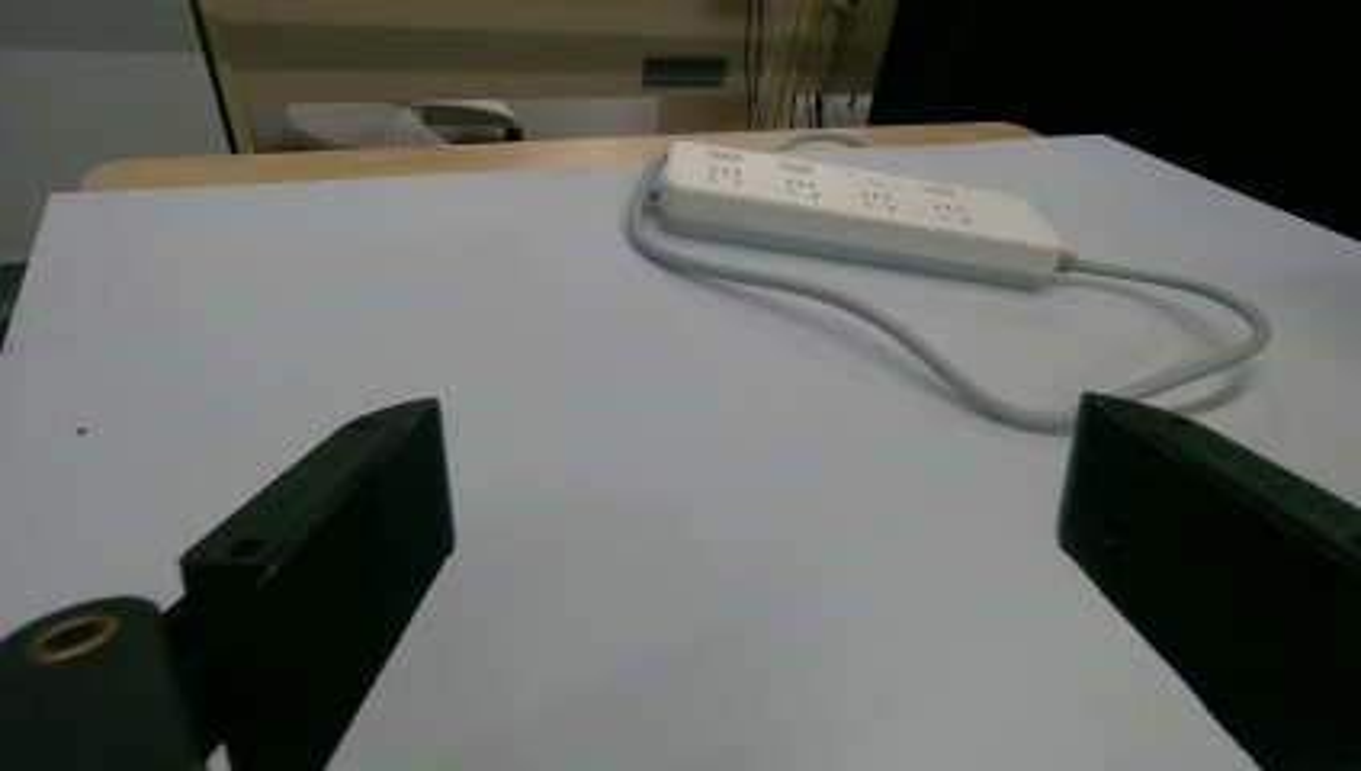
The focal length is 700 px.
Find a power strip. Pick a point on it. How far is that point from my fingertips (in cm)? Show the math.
Where the fingertips would meet: at (740, 432), depth ≈ 11.4 cm
Power strip: at (739, 197), depth ≈ 36.1 cm
Ahead = object depth - fingertip depth = 36.1 - 11.4 = 24.7 cm
Right of the fingertips ≈ 2.1 cm
Down from the fingertips ≈ -10.5 cm
Straight-line distance = √(ahead² + right² + down²) = √(24.7² + 2.1² + (-10.5)²) = 26.9 cm
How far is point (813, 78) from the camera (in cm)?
162.0
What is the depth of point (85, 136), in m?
1.114
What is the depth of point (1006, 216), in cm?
38.7
